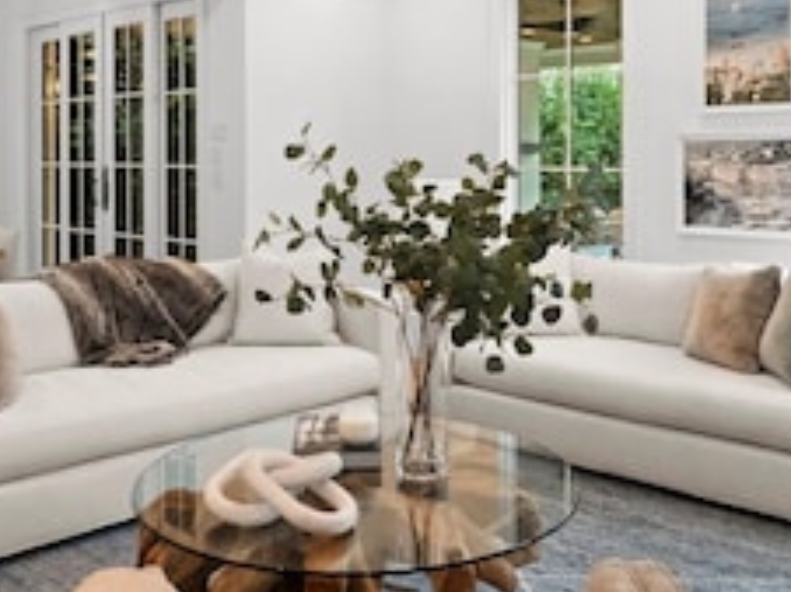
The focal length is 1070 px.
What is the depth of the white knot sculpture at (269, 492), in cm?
228.3
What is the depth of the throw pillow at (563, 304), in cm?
454.7
